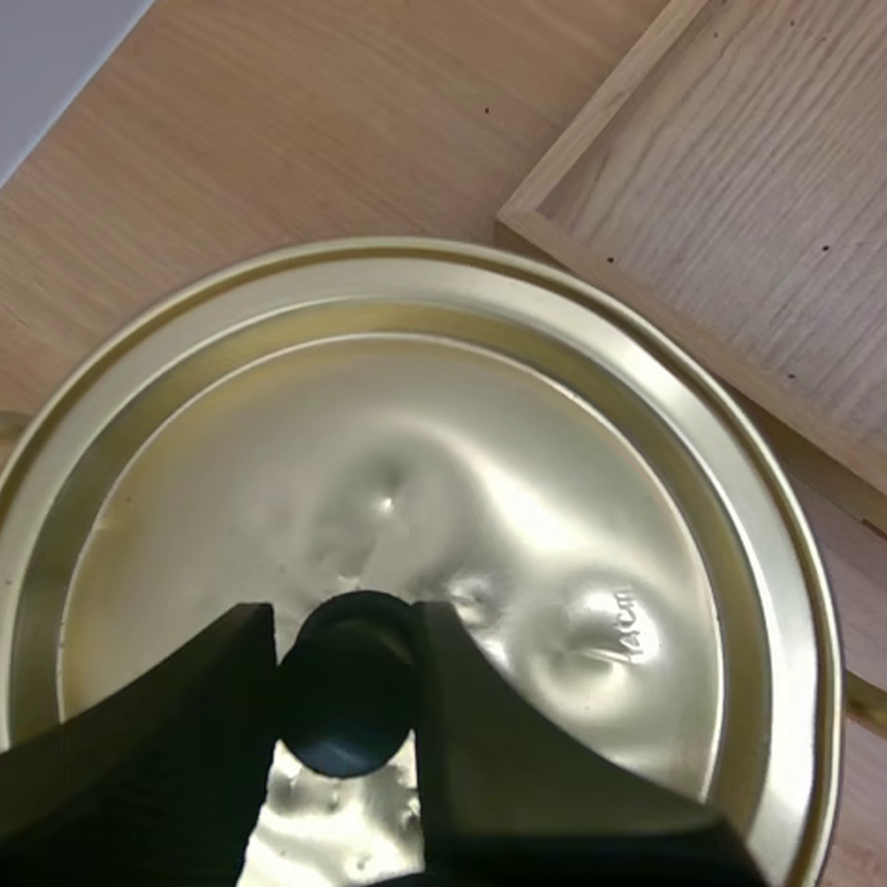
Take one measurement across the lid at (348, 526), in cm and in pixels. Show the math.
True span ≈ 16.2 cm
Edges: (6, 469), (829, 606)
Span in the image = √((829 - 6)² + (606 - 469)²) = 834 px
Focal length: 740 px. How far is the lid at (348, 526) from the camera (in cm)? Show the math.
Depth = focal length × true span / span in the image = 740 × 16.2 / 834 = 14.4 cm
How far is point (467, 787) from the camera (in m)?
0.062
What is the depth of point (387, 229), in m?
0.228
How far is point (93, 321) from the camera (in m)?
0.235
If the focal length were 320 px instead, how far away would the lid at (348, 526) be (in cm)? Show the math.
Depth = focal length × true span / span in the image = 320 × 16.2 / 834 = 6.2 cm
